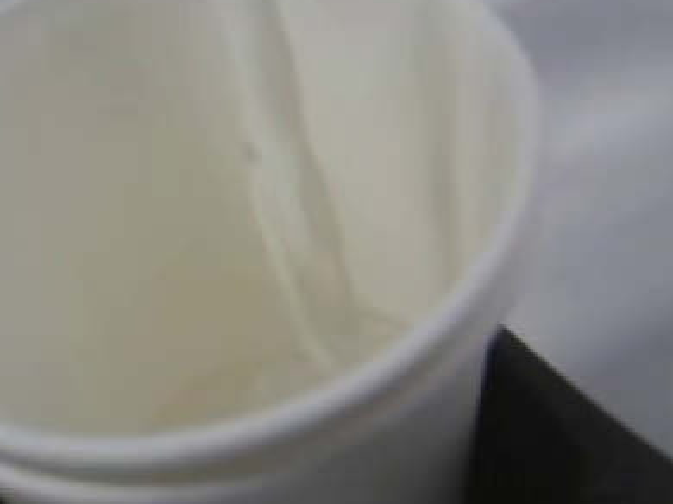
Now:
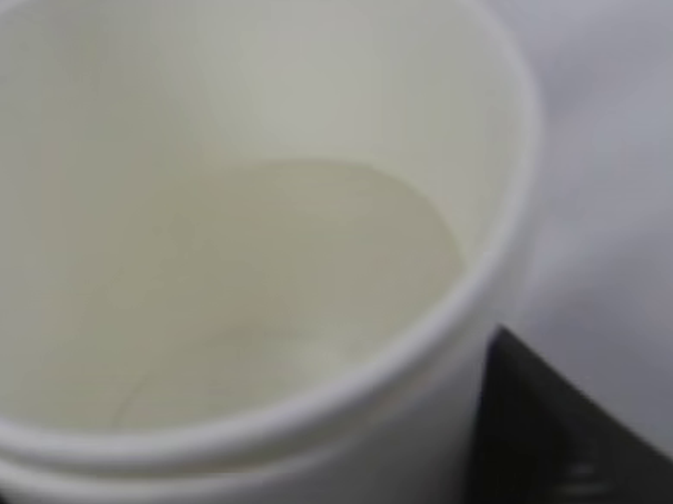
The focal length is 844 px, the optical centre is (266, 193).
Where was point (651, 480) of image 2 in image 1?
on the gripper
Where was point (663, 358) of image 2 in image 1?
out of view
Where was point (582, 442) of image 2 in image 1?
on the gripper
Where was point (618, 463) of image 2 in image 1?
on the gripper
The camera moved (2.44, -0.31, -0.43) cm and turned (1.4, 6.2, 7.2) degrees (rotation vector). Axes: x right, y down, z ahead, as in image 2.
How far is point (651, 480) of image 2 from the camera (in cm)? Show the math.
Same point in image 1: it moves with the camera, so can't triangulate
Depth by eye: about 7.8 cm
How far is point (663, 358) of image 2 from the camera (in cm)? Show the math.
Same point in image 1: out of view, so can't triangulate
Depth by eye: about 19.3 cm
